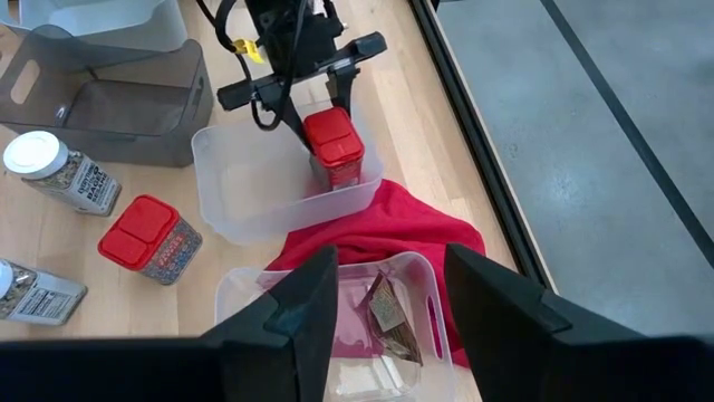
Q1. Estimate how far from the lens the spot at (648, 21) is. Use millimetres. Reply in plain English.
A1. The z-distance from the camera to the spot at (648, 21) is 1965mm.

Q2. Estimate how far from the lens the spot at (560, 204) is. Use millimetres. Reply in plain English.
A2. The z-distance from the camera to the spot at (560, 204) is 1444mm.

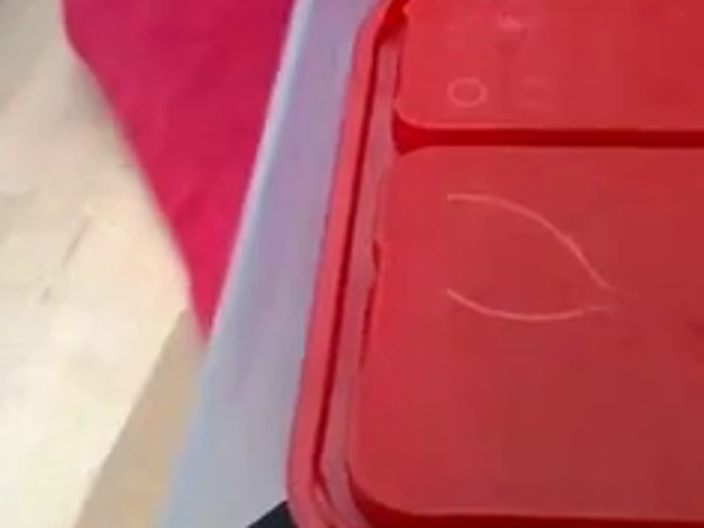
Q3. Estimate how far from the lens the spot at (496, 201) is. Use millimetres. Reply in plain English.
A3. The z-distance from the camera to the spot at (496, 201) is 76mm.

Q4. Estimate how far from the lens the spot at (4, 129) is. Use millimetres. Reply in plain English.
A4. The z-distance from the camera to the spot at (4, 129) is 245mm.

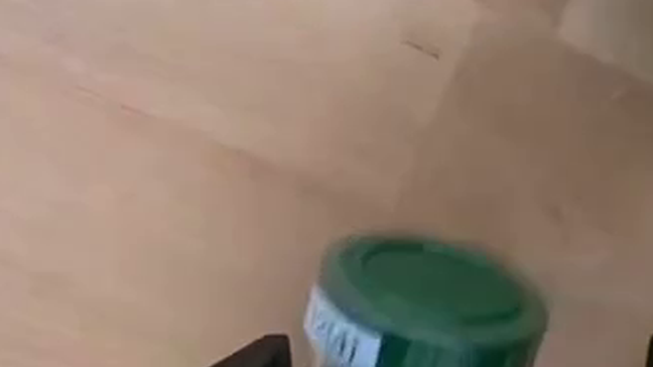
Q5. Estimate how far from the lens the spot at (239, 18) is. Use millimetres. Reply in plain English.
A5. The z-distance from the camera to the spot at (239, 18) is 135mm.

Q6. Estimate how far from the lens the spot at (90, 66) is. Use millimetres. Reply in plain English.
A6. The z-distance from the camera to the spot at (90, 66) is 144mm.

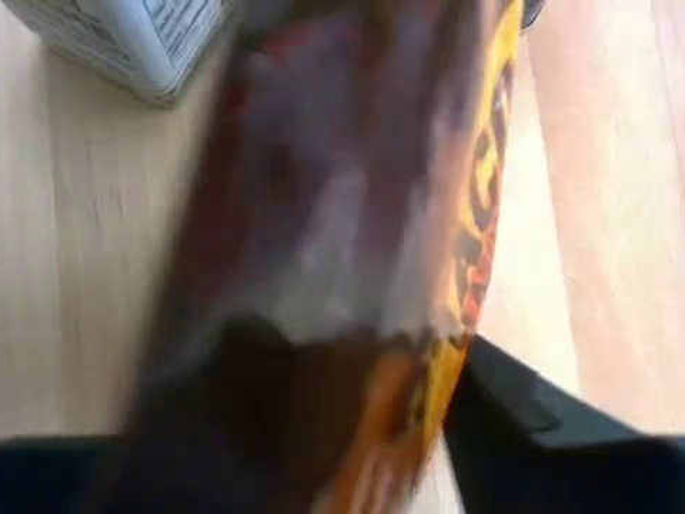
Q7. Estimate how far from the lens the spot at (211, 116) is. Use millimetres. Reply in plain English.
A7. The z-distance from the camera to the spot at (211, 116) is 131mm.

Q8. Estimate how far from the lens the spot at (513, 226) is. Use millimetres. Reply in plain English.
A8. The z-distance from the camera to the spot at (513, 226) is 139mm.

